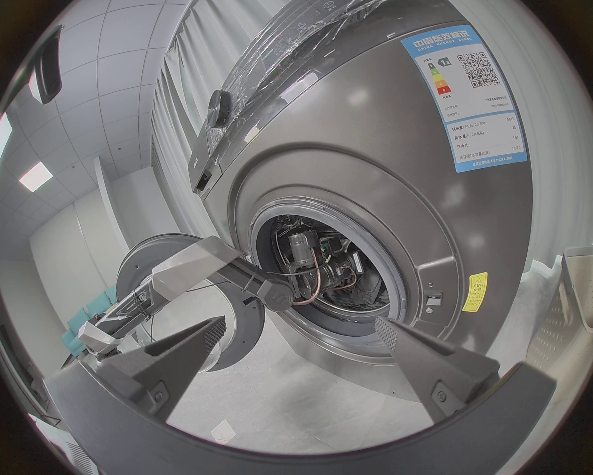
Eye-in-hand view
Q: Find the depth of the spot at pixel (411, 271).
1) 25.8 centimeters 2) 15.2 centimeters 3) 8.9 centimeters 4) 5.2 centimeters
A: 2
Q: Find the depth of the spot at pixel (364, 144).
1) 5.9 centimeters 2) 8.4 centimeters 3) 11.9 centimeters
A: 3
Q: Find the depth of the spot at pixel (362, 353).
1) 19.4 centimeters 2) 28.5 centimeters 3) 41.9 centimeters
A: 2
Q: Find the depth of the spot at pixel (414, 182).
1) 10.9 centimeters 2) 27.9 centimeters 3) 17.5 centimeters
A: 1
